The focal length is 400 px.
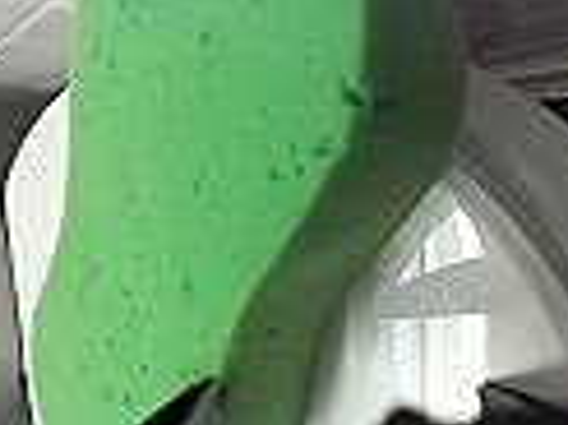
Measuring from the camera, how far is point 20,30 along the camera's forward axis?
0.290 meters

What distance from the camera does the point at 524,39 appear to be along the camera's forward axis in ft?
0.985

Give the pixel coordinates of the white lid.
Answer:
(547, 261)

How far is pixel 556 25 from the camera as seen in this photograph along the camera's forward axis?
27.8 centimetres

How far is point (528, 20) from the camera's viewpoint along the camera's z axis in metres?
0.273

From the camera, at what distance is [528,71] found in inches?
14.41

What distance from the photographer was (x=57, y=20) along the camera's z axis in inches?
10.88

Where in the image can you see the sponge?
[247,205]

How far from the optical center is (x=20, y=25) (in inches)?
11.15
